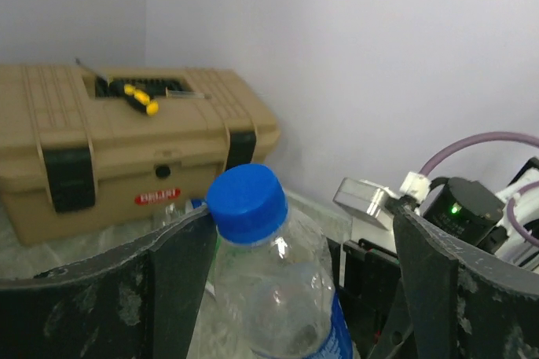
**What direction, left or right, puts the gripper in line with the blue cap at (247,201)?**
Left

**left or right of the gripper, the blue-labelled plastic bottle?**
Left

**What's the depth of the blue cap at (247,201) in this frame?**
Approximately 12.7 cm

